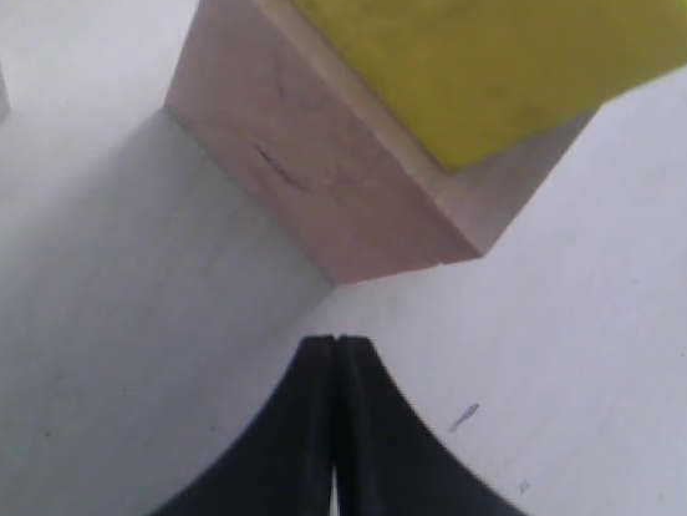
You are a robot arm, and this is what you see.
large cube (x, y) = (313, 161)
